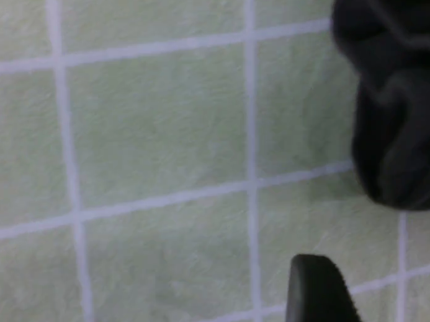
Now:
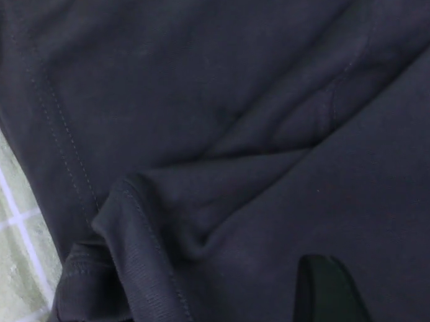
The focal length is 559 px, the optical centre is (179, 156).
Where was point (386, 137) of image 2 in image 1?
out of view
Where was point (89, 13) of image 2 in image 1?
out of view
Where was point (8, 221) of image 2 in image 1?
[392, 279]
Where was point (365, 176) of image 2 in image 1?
out of view
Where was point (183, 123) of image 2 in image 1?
out of view
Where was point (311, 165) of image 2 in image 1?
out of view
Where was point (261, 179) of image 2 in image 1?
out of view
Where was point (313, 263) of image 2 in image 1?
on the gripper
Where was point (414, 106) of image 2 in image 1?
out of view
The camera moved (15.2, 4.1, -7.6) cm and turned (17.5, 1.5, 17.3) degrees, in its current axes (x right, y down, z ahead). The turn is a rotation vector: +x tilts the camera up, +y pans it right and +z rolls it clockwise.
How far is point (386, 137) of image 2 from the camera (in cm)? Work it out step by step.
Same point in image 1: out of view, so can't triangulate
Depth ≈ 25.8 cm
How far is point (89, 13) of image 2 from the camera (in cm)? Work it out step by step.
Same point in image 1: out of view, so can't triangulate
Depth ≈ 24.9 cm
